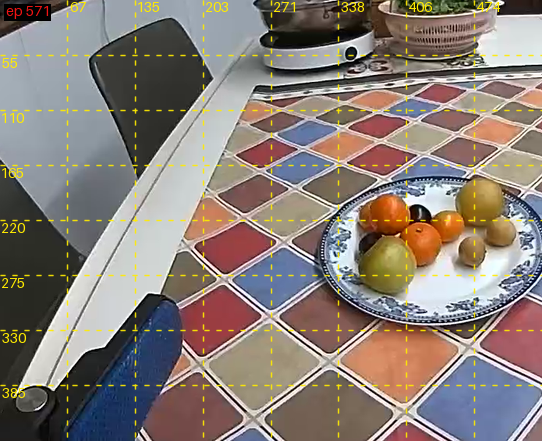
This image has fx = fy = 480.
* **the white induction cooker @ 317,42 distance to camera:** 0.900 metres.
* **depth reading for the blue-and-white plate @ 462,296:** 0.377 metres.
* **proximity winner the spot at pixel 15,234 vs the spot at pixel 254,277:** The spot at pixel 254,277.
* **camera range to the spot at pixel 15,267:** 0.791 metres.
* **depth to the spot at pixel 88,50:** 1.308 metres.
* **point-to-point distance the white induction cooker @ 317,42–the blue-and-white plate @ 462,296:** 0.672 metres.
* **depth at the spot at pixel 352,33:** 0.907 metres.
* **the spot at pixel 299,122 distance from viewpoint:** 0.747 metres.
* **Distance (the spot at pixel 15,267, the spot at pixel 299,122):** 0.576 metres.
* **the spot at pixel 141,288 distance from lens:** 0.483 metres.
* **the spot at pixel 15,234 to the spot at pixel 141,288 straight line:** 0.476 metres.
